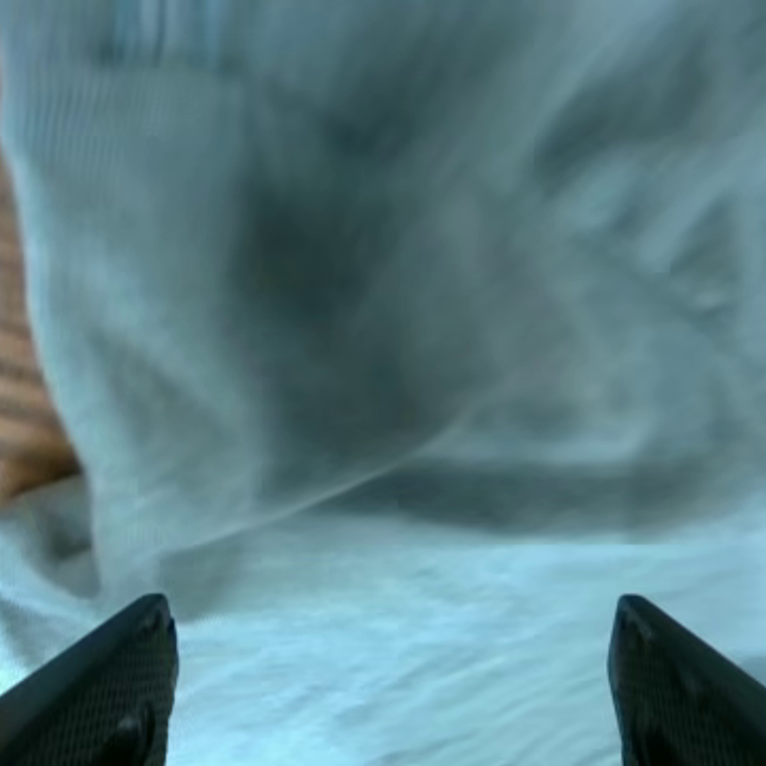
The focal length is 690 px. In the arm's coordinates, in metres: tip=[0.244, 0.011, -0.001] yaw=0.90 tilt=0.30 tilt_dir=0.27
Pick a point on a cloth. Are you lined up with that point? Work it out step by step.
Cloth: at (552, 294)
Spot straight below the gripper: (371, 553)
Offset right in the picture ≈ 0.025 m
Offset up in the picture ≈ 0.041 m
Picture right, in the arm's axes = (cos(yaw), sin(yaw)) = (cos(0.90), sin(0.90)) = (0.622, 0.783)
Picture up, in the arm's axes = (-sin(yaw), cos(yaw)) = (-0.783, 0.622)
Move = offset right × picture right + offset up × picture up = 0.025 × (0.622, 0.783) + 0.041 × (-0.783, 0.622) = (-0.017, 0.045) m
Goal = tip + move = (0.244, 0.011) + (-0.017, 0.045) = (0.227, 0.056) m
Distance to move = √((-0.017)² + 0.045²) = 0.048 m
Lined up (within 0.02 m)? 0.048 ≥ 0.02, so no
